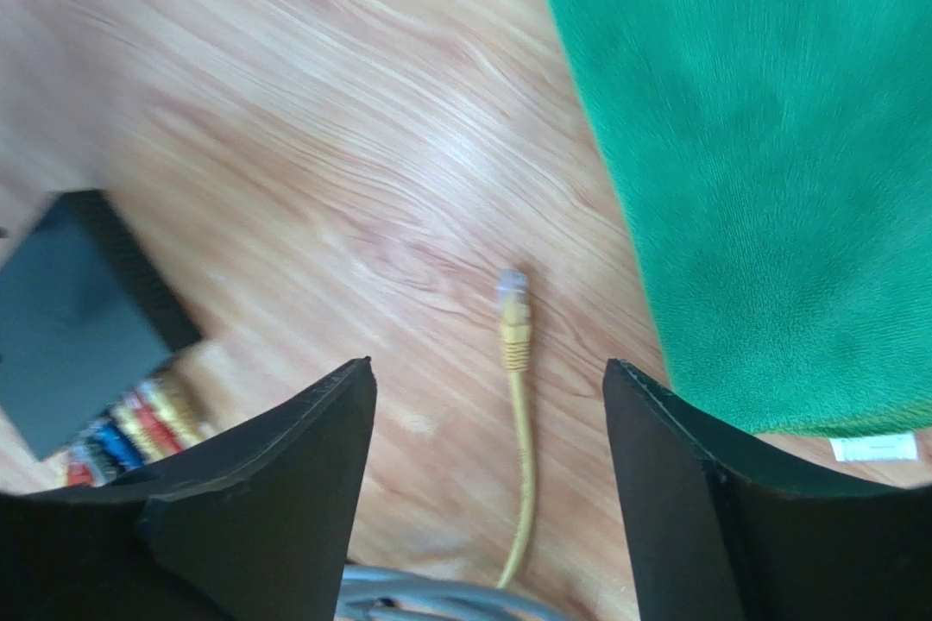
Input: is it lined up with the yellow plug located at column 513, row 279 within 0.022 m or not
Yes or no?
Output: No.
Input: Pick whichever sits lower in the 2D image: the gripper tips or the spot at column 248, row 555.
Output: The spot at column 248, row 555.
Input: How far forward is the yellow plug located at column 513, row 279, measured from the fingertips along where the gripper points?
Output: 0.08 m.
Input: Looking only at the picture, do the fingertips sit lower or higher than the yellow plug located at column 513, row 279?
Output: Lower.
